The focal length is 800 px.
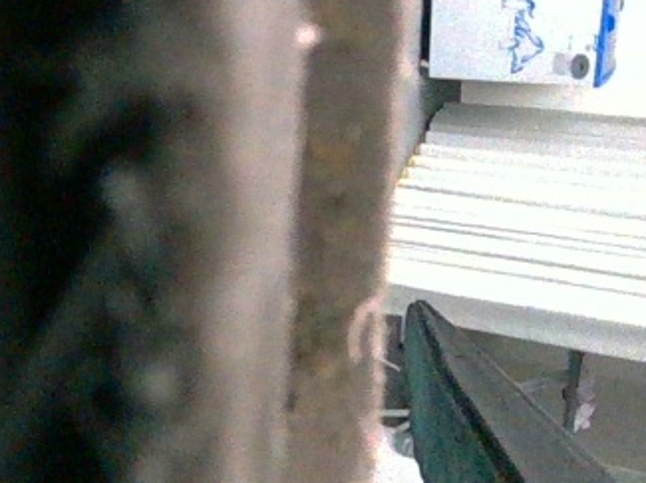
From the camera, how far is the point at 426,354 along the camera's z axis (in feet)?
0.31

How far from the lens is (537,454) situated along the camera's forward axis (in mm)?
77

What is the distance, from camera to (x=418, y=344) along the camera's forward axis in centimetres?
10.0

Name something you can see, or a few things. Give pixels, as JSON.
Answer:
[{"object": "brown-grey basket handle", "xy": [259, 84]}]

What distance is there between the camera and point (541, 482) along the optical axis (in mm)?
73
